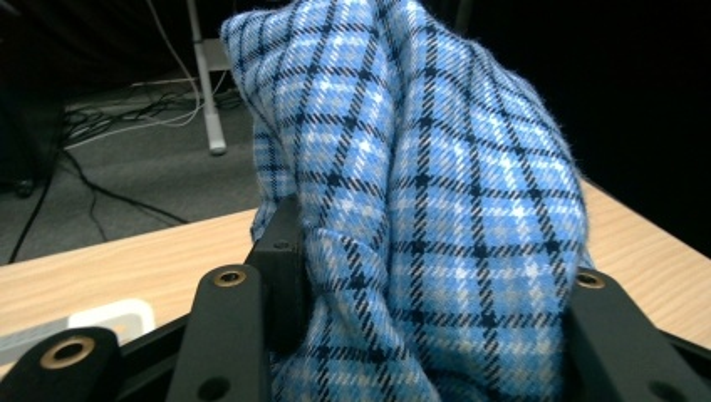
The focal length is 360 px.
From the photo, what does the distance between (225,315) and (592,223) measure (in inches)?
20.21

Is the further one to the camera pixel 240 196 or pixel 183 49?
pixel 183 49

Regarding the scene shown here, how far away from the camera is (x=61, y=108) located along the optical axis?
171.3cm

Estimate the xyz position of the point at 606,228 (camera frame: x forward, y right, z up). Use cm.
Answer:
(45.2, 31.7, -3.6)

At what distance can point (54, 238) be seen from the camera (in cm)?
121.4

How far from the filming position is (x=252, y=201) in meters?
1.434

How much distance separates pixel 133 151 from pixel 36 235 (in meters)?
0.555

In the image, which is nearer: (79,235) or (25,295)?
(25,295)

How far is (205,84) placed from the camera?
1776mm

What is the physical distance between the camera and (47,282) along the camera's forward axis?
1.071 feet

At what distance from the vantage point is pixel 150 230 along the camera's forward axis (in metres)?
1.282

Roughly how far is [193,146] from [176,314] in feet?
5.167

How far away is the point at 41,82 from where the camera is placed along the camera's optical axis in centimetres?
151.5

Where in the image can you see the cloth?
(420, 201)

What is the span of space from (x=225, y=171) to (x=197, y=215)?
288 mm

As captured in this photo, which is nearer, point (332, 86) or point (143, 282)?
point (332, 86)

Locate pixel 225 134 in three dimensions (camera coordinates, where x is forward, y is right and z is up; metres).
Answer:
(1.824, -0.645, 0.330)

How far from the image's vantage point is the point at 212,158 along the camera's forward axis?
1.648 m
